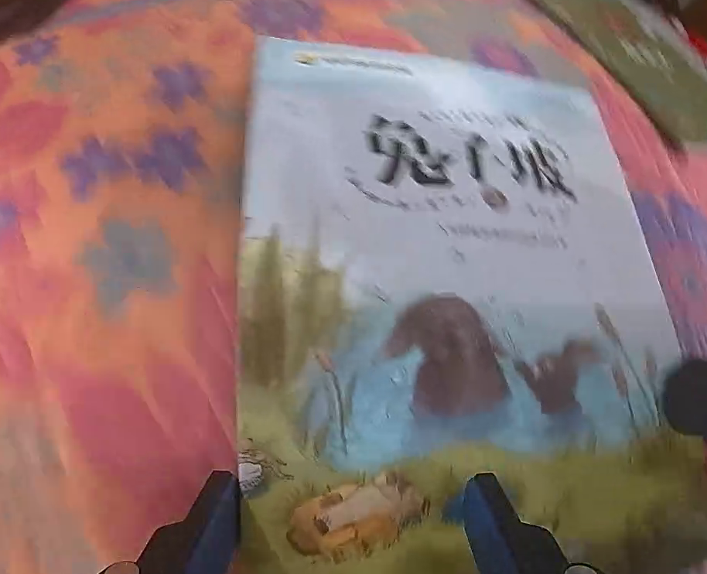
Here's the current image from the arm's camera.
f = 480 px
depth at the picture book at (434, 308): 14.3 cm
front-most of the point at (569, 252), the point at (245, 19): the point at (569, 252)
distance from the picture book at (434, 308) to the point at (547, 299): 4.4 cm
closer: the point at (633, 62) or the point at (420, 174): the point at (420, 174)
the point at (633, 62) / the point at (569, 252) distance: 19.8 cm
